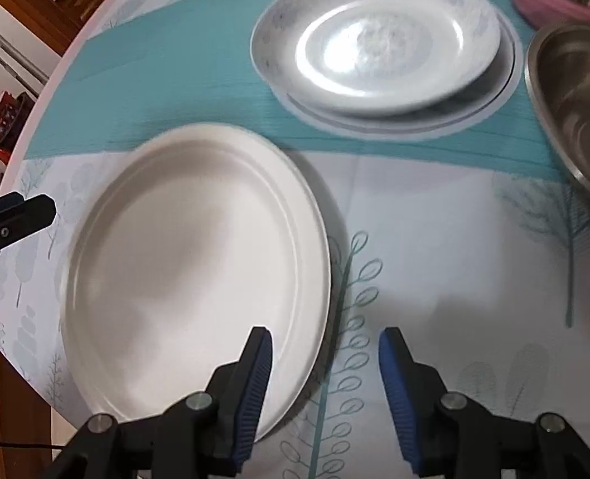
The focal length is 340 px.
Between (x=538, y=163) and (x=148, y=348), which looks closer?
(x=538, y=163)

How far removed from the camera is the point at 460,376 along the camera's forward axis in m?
0.15

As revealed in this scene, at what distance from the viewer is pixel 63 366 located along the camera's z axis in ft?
0.80

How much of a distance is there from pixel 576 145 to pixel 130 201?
0.32 meters

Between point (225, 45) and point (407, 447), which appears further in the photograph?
point (225, 45)

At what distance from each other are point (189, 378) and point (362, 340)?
0.371ft

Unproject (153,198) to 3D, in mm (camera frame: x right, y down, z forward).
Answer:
(-110, -32, 247)

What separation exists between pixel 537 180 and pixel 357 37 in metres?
0.17

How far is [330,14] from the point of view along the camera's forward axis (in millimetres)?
250

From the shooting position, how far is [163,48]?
317 mm

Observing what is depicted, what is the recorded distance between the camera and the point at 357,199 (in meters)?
0.20

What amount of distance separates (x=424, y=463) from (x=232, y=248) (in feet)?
0.57

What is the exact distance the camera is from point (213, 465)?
2.56 inches

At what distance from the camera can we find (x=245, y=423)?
78 millimetres

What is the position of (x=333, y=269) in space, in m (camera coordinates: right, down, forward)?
(0.022, 0.017, 0.190)

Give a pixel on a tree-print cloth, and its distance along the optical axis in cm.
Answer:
(520, 267), 15.5 cm

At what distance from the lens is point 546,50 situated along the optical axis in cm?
13.4
